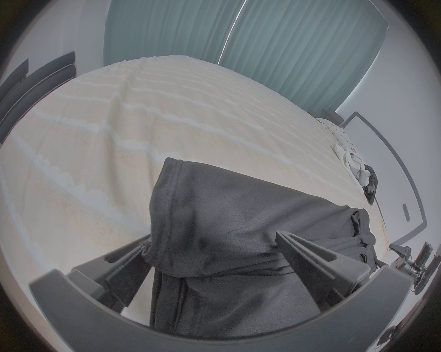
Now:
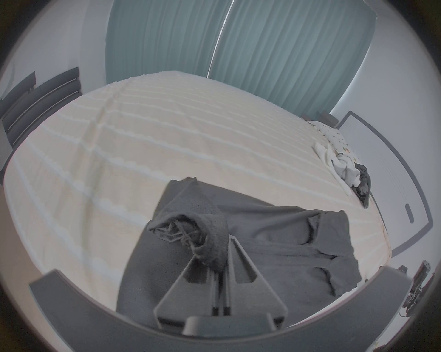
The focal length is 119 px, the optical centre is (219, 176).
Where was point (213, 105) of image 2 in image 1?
[251, 98]
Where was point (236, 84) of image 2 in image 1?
[246, 75]
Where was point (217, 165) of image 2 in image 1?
[296, 171]
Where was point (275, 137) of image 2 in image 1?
[309, 138]
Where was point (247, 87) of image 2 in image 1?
[258, 78]
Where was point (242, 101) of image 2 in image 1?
[267, 95]
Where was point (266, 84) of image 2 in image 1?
[277, 77]
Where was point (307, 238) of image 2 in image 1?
[354, 231]
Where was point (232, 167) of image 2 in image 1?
[305, 172]
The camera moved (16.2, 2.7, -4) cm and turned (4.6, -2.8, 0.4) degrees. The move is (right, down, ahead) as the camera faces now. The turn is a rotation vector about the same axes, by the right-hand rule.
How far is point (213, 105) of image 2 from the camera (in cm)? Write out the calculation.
In image 1: (251, 98)
Lens distortion: too large to triangulate
Depth by eye ~ 43.6 cm
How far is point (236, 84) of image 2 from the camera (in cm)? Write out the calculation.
In image 1: (246, 75)
Lens distortion: too large to triangulate
Depth by eye ~ 119.2 cm
